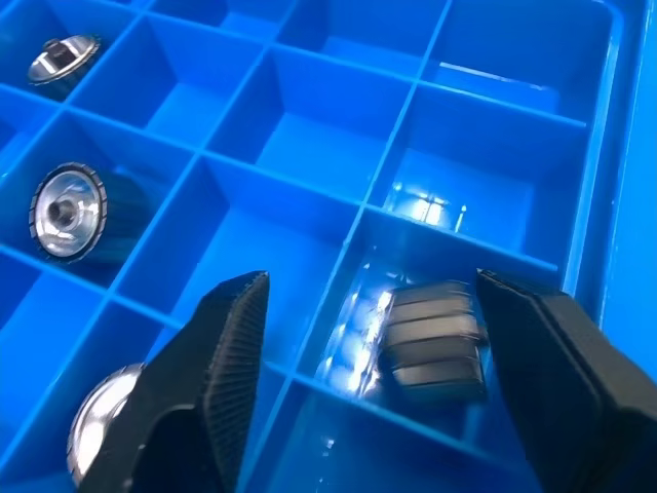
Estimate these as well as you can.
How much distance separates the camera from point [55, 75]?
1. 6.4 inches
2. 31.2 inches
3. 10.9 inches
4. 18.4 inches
1
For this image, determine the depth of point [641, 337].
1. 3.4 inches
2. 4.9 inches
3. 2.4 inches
1
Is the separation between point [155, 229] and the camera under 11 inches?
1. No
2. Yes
2
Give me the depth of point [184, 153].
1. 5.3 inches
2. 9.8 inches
1
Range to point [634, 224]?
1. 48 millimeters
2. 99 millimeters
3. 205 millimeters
2
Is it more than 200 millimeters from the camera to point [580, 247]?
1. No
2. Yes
1
